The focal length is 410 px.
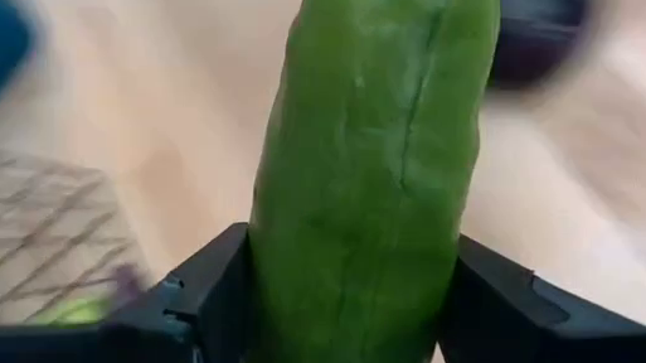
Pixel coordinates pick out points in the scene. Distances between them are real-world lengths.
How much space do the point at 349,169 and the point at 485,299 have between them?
0.033 m

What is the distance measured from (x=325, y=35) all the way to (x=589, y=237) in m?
0.199

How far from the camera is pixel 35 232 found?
329 millimetres

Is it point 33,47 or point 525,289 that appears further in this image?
point 33,47

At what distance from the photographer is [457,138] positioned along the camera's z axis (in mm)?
75

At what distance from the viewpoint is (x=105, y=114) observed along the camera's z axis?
312mm

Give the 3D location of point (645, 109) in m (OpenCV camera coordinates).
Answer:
(0.156, -0.035, 0.206)

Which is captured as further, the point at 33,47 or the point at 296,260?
the point at 33,47

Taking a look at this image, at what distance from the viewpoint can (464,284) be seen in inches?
3.17

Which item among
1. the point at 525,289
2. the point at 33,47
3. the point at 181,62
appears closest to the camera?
the point at 525,289

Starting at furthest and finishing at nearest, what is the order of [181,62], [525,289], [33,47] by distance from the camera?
[33,47]
[181,62]
[525,289]

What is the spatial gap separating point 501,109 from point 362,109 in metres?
0.179

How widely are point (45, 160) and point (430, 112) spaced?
36.0cm

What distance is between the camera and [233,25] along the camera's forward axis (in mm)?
279

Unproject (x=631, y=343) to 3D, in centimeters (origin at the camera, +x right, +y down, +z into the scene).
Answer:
(3.2, 1.7, 4.5)

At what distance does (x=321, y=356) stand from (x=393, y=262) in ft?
0.075

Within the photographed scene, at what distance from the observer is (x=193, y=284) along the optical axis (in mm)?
70

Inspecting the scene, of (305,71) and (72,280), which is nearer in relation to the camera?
(305,71)

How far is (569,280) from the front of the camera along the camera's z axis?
8.39 inches

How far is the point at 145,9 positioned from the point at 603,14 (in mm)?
298

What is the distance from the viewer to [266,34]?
271 millimetres

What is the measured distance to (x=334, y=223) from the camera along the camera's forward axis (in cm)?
7.5

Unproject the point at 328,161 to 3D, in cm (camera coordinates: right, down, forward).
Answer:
(0.1, -0.4, 7.4)
